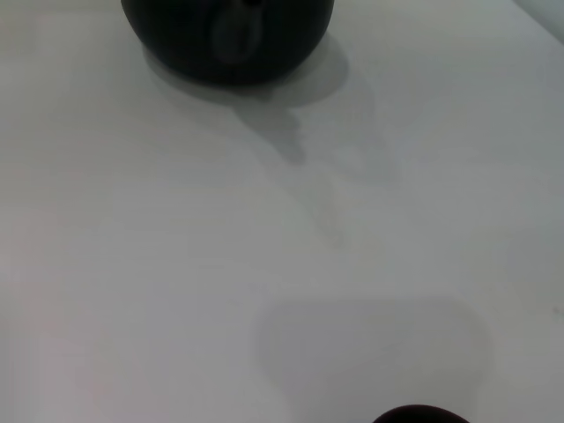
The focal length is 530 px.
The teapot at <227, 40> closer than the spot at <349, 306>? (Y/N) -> N
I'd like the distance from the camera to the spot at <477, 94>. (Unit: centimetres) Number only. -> 36.8
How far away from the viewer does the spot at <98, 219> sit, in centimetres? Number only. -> 25.2
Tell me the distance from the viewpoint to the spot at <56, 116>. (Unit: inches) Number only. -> 11.7
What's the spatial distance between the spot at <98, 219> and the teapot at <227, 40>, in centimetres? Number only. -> 11.2
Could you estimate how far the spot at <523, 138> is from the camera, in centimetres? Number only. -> 34.0
